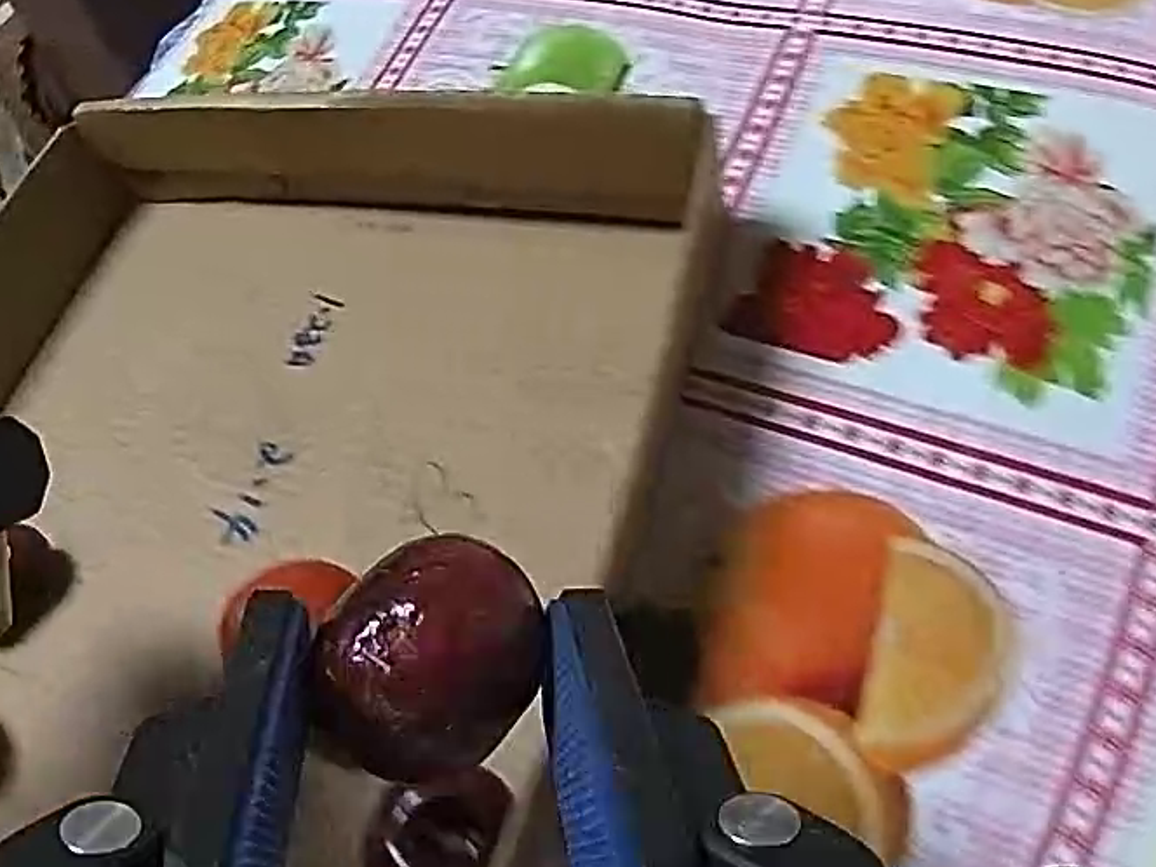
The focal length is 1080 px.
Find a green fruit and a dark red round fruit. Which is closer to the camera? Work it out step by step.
Green fruit: at (568, 56), depth ≈ 30.6 cm
Dark red round fruit: at (434, 653), depth ≈ 10.9 cm
Comparison: 10.9 < 30.6
Closer: dark red round fruit
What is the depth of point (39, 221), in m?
0.315
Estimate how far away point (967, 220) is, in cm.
22.2
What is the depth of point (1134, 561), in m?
0.165
